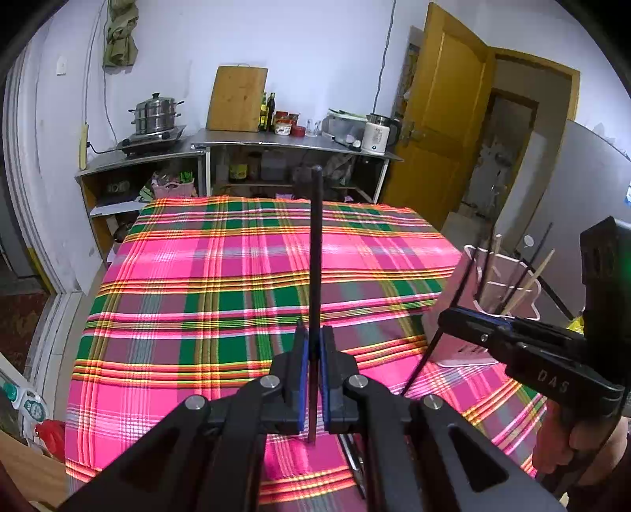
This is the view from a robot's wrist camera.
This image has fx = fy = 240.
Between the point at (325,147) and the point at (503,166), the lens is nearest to the point at (325,147).
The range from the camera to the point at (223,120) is 119.2 cm.
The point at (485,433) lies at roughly 19.9 cm from the camera.
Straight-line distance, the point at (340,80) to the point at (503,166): 322.7 cm.
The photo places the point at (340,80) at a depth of 124.8 cm.
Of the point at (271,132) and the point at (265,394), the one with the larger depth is the point at (271,132).
